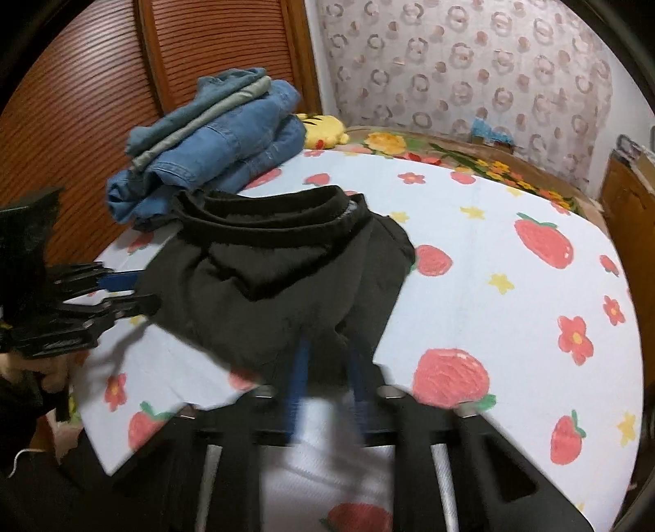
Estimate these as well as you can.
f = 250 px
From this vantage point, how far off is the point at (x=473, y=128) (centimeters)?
154.8 centimeters
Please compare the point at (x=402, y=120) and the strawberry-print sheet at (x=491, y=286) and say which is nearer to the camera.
the strawberry-print sheet at (x=491, y=286)
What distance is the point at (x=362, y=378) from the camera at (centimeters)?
9.0 centimeters
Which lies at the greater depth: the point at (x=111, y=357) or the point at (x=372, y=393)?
the point at (x=111, y=357)
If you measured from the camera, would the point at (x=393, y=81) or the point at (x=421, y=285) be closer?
the point at (x=421, y=285)
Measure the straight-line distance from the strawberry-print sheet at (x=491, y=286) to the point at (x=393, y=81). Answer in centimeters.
227.4 centimeters
